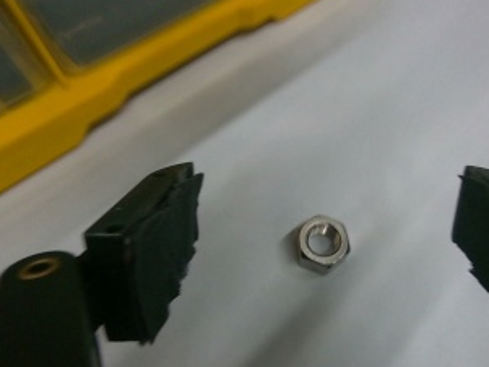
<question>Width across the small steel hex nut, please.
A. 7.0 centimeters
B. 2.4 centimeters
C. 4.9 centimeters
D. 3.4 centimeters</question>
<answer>B</answer>
